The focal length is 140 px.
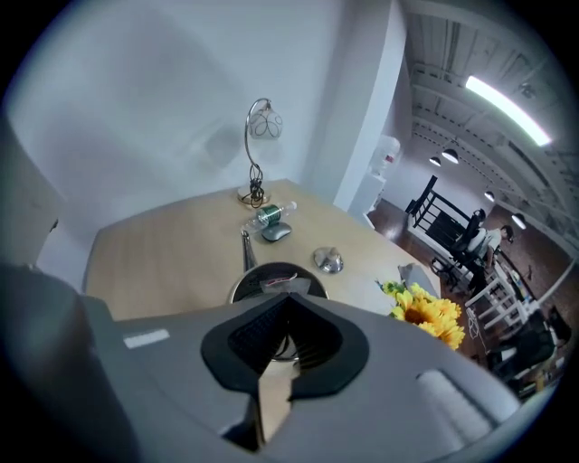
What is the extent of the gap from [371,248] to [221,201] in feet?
2.07

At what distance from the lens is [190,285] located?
0.837 ft

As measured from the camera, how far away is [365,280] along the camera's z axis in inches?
13.88

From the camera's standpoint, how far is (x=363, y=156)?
949mm

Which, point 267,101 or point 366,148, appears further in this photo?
point 366,148

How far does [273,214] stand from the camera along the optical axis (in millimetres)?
436

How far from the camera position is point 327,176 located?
98.4cm

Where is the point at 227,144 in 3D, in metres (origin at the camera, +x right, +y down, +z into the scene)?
(-0.268, -0.359, 0.499)

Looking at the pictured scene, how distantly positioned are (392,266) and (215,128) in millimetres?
840

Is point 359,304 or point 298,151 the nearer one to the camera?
point 359,304

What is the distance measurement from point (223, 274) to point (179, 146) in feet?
1.58

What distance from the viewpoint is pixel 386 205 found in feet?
11.08

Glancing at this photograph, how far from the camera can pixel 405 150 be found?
10.399 feet

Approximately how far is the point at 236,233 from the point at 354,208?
4.831 feet

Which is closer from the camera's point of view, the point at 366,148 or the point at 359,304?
the point at 359,304

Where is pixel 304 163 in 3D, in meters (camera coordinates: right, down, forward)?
(0.098, -0.460, 0.908)

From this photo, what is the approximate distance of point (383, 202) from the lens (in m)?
3.56
